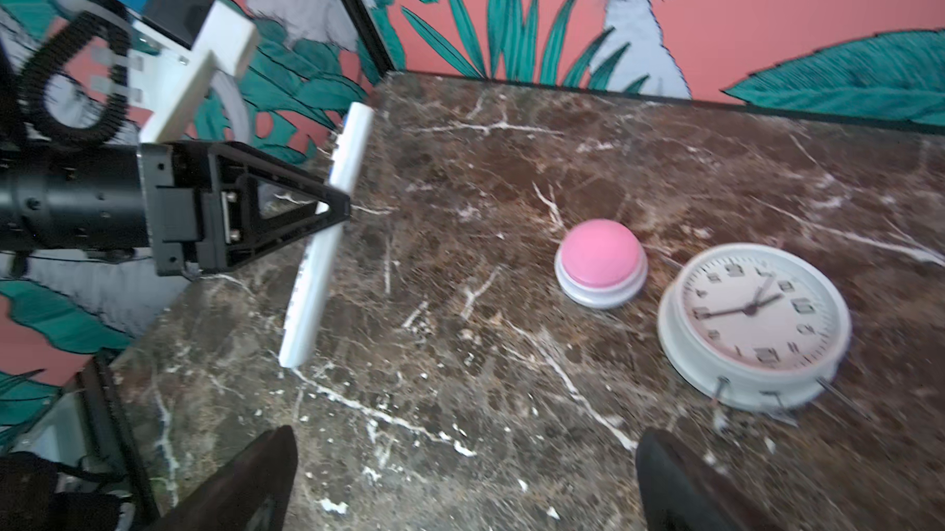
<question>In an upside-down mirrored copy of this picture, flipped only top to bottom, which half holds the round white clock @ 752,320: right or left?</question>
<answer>right</answer>
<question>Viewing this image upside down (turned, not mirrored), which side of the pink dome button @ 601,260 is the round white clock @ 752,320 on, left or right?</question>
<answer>left</answer>
